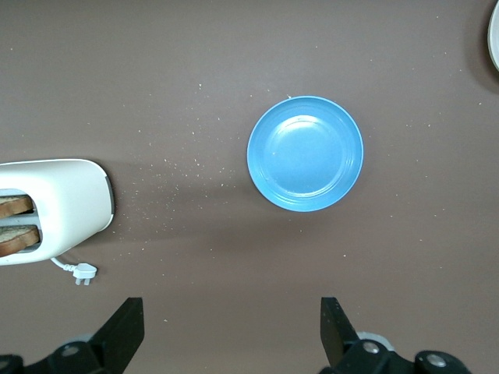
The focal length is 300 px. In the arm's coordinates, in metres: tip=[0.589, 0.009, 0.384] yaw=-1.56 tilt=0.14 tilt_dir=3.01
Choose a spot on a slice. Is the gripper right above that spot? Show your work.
Slice: at (16, 238)
Where the gripper would land: (250, 178)
Error right in the image ≈ -0.288 m
Error up in the image ≈ -0.039 m
Image right, in the arm's axes = (cos(yaw), sin(yaw)) = (cos(-1.56), sin(-1.56)) = (0.011, -1.000)
Image up, in the arm's axes = (-sin(yaw), cos(yaw)) = (1.000, 0.011)
Move = error right × image right + error up × image up = -0.288 × (0.011, -1.000) + (-0.039) × (1.000, 0.011) = (-0.042, 0.288) m
New position = tip + move = (0.589, 0.009) + (-0.042, 0.288) = (0.547, 0.297) m
Distance to move = √((-0.042)² + 0.288²) = 0.291 m
Lined up (within 0.02 m)? 0.291 ≥ 0.02, so no
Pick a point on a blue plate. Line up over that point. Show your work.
Blue plate: at (306, 148)
Where the gripper would land: (250, 178)
Error right in the image ≈ 0.099 m
Error up in the image ≈ 0.048 m
Image right, in the arm's axes = (cos(yaw), sin(yaw)) = (cos(-1.56), sin(-1.56)) = (0.011, -1.000)
Image up, in the arm's axes = (-sin(yaw), cos(yaw)) = (1.000, 0.011)
Move = error right × image right + error up × image up = 0.099 × (0.011, -1.000) + 0.048 × (1.000, 0.011) = (0.049, -0.098) m
New position = tip + move = (0.589, 0.009) + (0.049, -0.098) = (0.638, -0.089) m
Distance to move = √(0.049² + (-0.098)²) = 0.110 m
Lined up already (within 0.02 m)? 0.110 ≥ 0.02, so no
